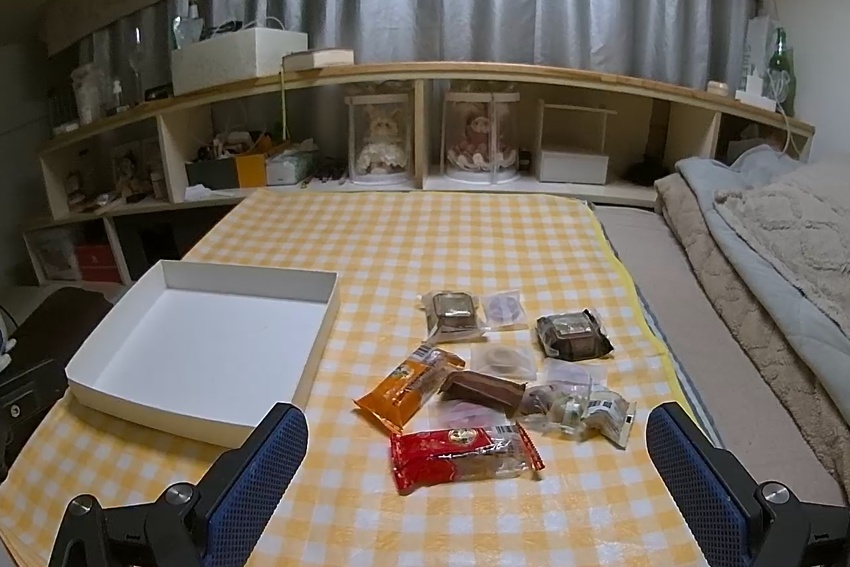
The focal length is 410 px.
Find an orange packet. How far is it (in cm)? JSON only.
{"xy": [411, 387], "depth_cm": 41.2}
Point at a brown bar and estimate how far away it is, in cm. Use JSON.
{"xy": [484, 387], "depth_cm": 42.9}
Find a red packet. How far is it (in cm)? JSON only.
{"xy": [464, 453], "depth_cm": 33.8}
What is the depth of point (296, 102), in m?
1.041
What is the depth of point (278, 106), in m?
1.038
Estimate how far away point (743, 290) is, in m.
0.562
